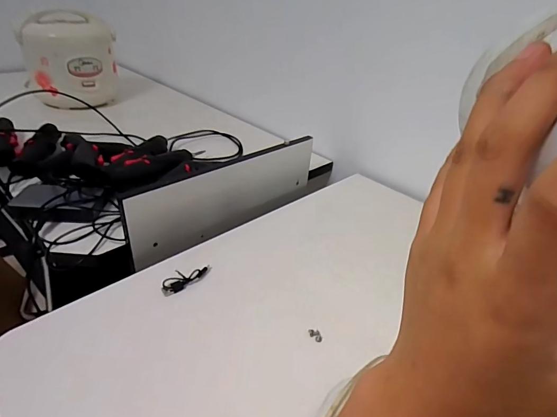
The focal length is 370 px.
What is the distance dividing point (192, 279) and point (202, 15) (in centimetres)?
111.1

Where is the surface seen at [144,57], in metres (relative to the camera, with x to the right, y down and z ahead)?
(-0.512, -0.575, 1.399)

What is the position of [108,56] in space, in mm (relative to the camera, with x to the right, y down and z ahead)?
(-464, -417, 1003)

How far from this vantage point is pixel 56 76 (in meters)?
0.931

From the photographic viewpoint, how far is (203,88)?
1.369 meters

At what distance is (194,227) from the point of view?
0.619 m

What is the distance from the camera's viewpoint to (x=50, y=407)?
1.326ft

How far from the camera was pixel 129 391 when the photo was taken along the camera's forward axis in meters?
0.420

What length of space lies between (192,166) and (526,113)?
63.7 centimetres

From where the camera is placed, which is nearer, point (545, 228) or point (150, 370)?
point (545, 228)

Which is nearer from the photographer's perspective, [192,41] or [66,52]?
[66,52]

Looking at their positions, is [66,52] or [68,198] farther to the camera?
[66,52]

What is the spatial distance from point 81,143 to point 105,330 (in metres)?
0.410

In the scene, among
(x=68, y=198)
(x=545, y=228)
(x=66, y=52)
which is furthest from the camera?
(x=66, y=52)

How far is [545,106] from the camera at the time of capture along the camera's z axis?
0.381ft

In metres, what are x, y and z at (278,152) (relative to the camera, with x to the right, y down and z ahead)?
(0.000, -0.103, 0.678)

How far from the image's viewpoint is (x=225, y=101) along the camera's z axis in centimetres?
138.9

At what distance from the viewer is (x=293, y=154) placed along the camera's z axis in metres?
0.711

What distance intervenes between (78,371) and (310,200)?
481mm

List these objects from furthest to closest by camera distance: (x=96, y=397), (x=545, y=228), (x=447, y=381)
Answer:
1. (x=96, y=397)
2. (x=447, y=381)
3. (x=545, y=228)

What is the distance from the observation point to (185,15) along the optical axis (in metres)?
1.293

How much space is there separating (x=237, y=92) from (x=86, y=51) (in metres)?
0.549

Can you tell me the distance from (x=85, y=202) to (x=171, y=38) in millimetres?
985
